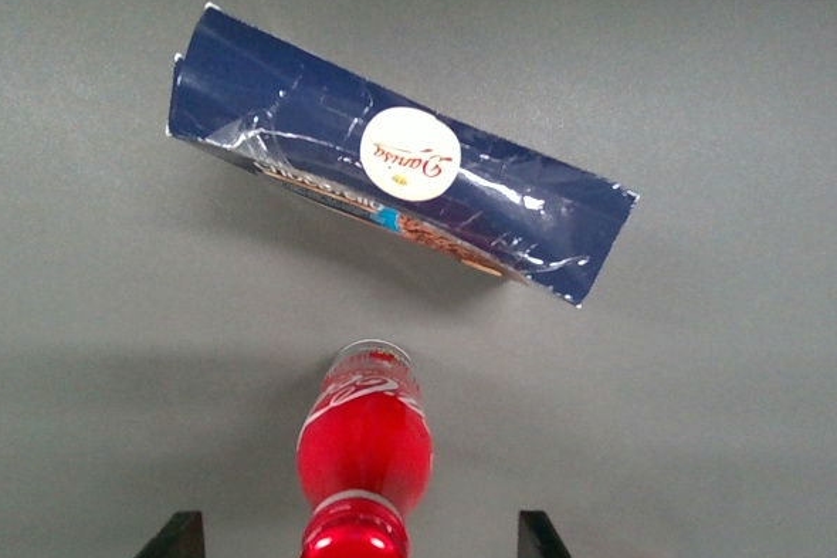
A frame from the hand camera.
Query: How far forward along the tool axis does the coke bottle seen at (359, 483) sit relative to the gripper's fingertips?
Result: 1.2 centimetres from the fingertips.
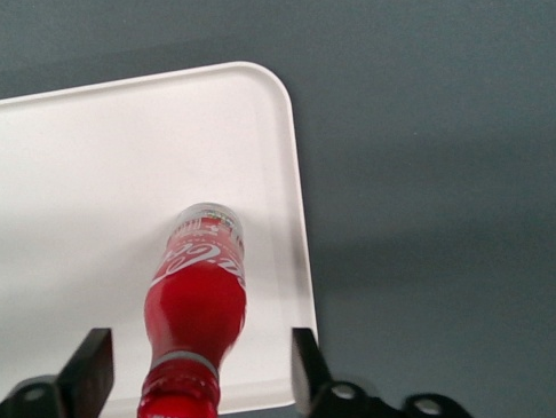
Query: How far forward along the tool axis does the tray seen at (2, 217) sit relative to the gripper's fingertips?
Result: 17.1 centimetres from the fingertips.
